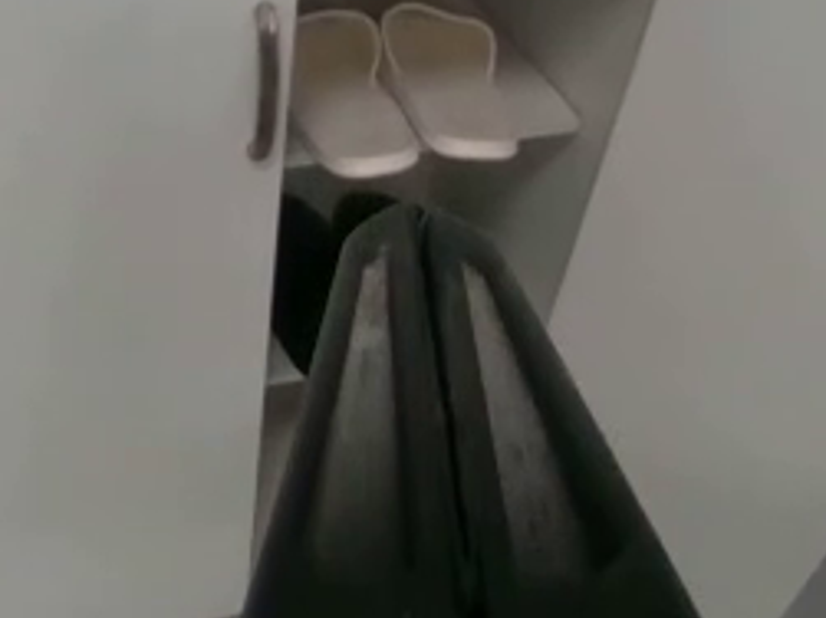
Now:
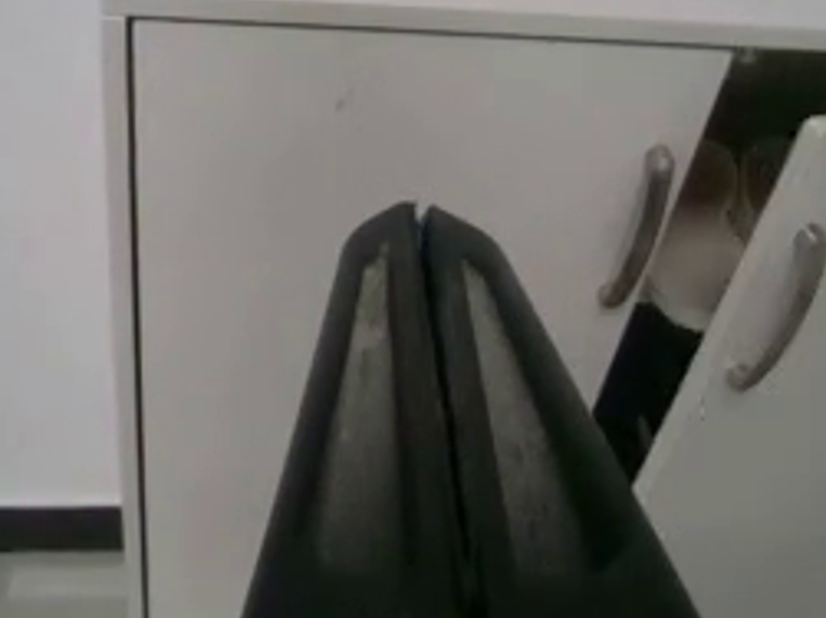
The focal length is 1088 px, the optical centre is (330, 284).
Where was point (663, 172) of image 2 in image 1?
[271, 26]
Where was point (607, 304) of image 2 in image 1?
[255, 157]
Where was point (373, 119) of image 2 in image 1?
out of view
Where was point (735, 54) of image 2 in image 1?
out of view
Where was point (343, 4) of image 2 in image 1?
out of view
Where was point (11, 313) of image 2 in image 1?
out of view
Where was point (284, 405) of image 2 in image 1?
out of view
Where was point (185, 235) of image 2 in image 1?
out of view
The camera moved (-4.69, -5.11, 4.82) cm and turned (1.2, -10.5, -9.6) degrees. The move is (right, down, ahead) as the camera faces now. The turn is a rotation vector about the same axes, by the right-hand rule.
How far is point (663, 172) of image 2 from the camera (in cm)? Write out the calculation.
In image 1: (271, 26)
Lens distortion: small
Without the rotation = (271, 26) rotated by (-1.2, 10.5, 9.6) degrees = (513, 58)
Shift in x = 513 - 663 = -150 px
Pixels from centre = 513 - 330 = 183 px
Depth = (focal length * move right - pixels from centre * move ahead) / shift = (1088 * (-4.69) - 183 * 4.82) / (-150) = (-5102.72 - 882.06) / (-150) = -5984.78 / (-150) = 39.9 cm
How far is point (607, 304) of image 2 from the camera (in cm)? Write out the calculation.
In image 1: (255, 157)
Lens distortion: small
Without the rotation = (255, 157) rotated by (-1.2, 10.5, 9.6) degrees = (475, 185)
Shift in x = 475 - 607 = -132 px
Pixels from centre = 475 - 330 = 145 px
Depth = (focal length * move right - pixels from centre * move ahead) / shift = (1088 * (-4.69) - 145 * 4.82) / (-132) = (-5102.72 - 698.9) / (-132) = -5801.62 / (-132) = 44.0 cm
